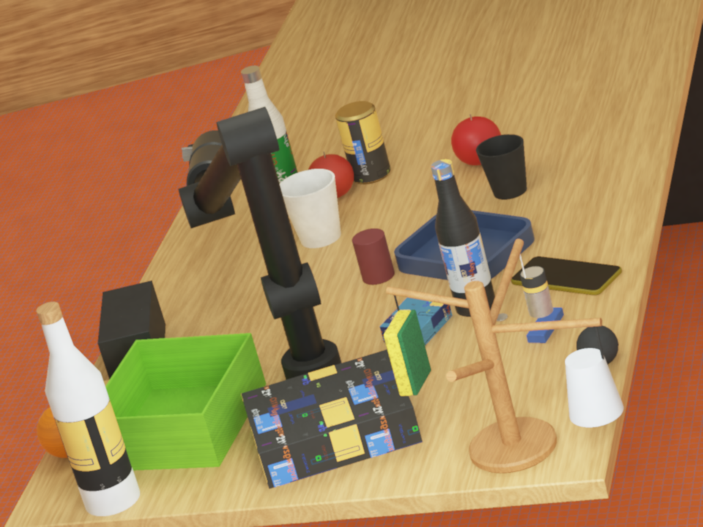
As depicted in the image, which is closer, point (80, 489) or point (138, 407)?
point (80, 489)

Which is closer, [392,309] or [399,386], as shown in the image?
[399,386]

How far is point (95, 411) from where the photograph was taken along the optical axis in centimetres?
314.6

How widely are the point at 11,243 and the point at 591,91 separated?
198.8cm

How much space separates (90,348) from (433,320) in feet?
5.756

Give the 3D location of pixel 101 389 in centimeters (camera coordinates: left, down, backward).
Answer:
(32.6, 16.5, -315.1)

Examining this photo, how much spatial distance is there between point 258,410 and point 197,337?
21.2cm

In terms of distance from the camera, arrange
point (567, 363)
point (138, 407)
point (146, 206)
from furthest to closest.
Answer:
point (146, 206)
point (138, 407)
point (567, 363)

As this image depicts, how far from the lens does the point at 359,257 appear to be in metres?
3.593

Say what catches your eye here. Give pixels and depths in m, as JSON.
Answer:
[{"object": "phone", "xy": [573, 274], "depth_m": 3.470}, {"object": "bottle", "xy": [459, 237], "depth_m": 3.391}]

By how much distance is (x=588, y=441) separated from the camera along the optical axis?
10.137 ft

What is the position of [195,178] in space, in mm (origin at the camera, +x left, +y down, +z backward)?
(232, -126, -3598)

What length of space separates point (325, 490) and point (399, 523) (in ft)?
3.520

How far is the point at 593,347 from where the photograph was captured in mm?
3211

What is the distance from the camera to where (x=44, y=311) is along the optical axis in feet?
10.176

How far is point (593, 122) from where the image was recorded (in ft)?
12.866

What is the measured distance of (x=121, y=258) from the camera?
212.39 inches

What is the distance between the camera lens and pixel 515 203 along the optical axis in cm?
373.1
